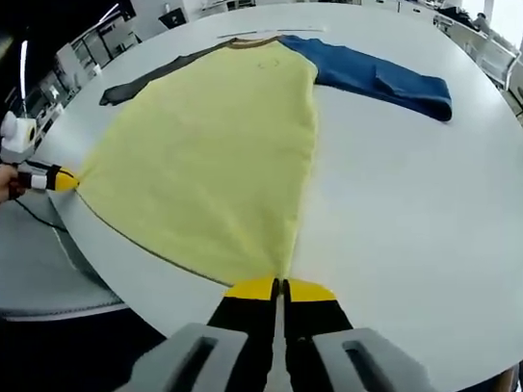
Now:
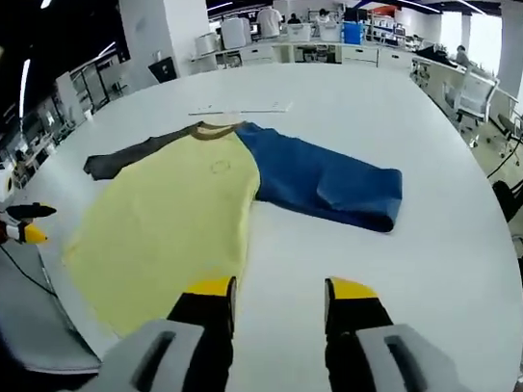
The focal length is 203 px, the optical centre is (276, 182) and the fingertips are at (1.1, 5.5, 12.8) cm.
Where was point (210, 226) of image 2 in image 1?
[269, 104]
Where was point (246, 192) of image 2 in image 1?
[304, 77]
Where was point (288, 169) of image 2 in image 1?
[342, 65]
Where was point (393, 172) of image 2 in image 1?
[440, 81]
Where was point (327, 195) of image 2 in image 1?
[388, 83]
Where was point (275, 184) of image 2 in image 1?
[333, 73]
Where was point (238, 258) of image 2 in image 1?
[309, 123]
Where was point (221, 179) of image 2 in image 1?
[272, 72]
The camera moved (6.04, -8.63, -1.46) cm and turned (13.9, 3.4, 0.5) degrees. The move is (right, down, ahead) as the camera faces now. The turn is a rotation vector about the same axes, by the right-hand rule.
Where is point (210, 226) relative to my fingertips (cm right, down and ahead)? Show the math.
In image 1: (269, 104)
Lens distortion: too large to triangulate
Estimated depth ≈ 23.8 cm
Right of the camera ≈ -8.2 cm
Down from the camera ≈ 5.5 cm
Offset = (right, down, depth) - fingertips = (-8.2, 5.5, 23.8) - (1.1, 5.5, 12.8) = (-9.3, 0.0, 11.0) cm
Between the fingers? no
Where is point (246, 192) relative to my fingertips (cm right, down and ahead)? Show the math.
In image 1: (304, 77)
Lens distortion: too large to triangulate
Estimated depth ≈ 26.5 cm
Right of the camera = (x - centre x) * depth / focal length = (246 - 276) * 26.5 / 203 = -3.9 cm
Down from the camera = (y - centre y) * depth / focal length = (192 - 182) * 26.5 / 203 = 1.3 cm
Offset = (right, down, depth) - fingertips = (-3.9, 1.3, 26.5) - (1.1, 5.5, 12.8) = (-5.0, -4.2, 13.7) cm
Between the fingers? no
